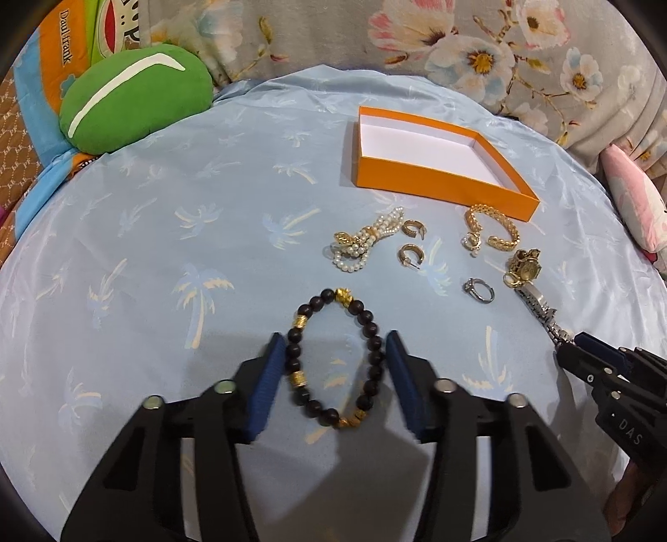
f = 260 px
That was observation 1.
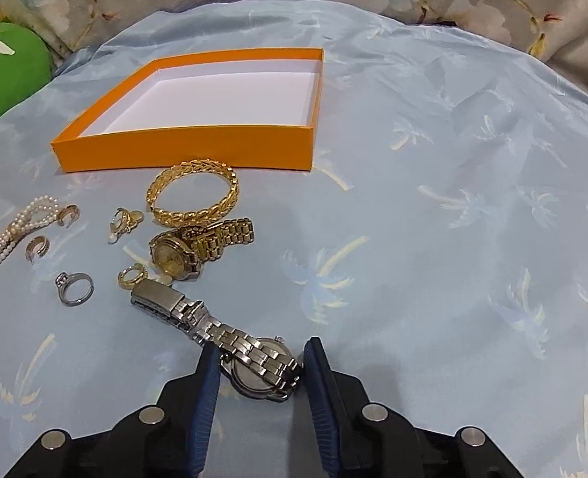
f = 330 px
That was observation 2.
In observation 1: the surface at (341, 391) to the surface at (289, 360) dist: 30 mm.
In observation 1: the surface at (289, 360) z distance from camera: 120 mm.
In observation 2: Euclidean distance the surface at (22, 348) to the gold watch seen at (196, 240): 109 mm.
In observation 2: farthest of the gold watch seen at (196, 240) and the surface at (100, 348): The gold watch seen at (196, 240).
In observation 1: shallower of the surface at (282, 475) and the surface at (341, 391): The surface at (282, 475).
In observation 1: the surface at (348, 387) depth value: 116 mm.
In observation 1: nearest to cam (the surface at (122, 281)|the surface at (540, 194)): The surface at (122, 281).
